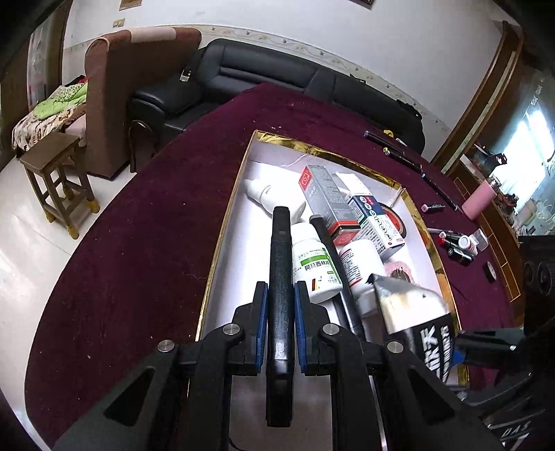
1. Out of the surface at (440, 185) and the surface at (217, 117), which is closer in? Use a full sentence.
Between the surface at (217, 117) and the surface at (440, 185), the nearer to the camera turns out to be the surface at (217, 117).
2. Out of the surface at (331, 351) and the surface at (151, 249), which is closer in? Use a full sentence.
Between the surface at (151, 249) and the surface at (331, 351), the nearer to the camera turns out to be the surface at (331, 351).
3. Out of the surface at (376, 126) and the surface at (150, 115), which is closer in? Use a full sentence.
Between the surface at (150, 115) and the surface at (376, 126), the nearer to the camera turns out to be the surface at (150, 115).
